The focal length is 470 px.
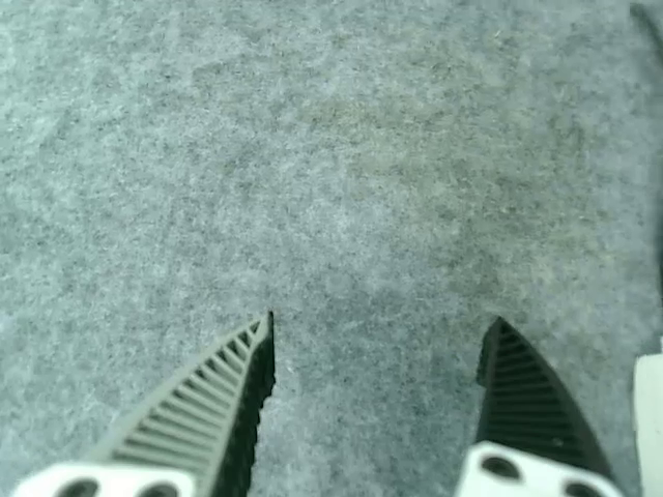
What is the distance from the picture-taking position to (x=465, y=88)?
153mm

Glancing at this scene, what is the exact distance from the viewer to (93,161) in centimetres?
14.8

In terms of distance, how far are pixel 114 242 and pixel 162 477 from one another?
0.294ft

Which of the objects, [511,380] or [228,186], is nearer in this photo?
[511,380]

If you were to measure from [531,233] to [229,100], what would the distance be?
10.3 centimetres

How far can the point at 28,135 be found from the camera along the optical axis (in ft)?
0.491

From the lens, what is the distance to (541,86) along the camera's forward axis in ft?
0.500

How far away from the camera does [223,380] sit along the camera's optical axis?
0.096m

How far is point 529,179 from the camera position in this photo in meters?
0.147

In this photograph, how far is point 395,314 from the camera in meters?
0.138

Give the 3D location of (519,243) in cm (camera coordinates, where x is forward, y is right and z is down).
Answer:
(14.3, 6.0, 0.0)

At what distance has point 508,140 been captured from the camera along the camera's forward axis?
0.490 ft

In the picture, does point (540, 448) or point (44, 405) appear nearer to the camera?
point (540, 448)

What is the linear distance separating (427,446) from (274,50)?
5.12 inches

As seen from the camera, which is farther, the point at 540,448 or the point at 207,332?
the point at 207,332

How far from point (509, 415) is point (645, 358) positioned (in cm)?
7.7

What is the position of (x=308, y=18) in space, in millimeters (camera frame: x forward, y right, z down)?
(156, -4, -74)

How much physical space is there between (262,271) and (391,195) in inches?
1.81

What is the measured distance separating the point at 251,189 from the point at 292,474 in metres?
0.083

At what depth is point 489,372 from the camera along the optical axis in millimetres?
100

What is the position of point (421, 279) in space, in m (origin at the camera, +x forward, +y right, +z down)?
(0.141, 0.030, 0.010)
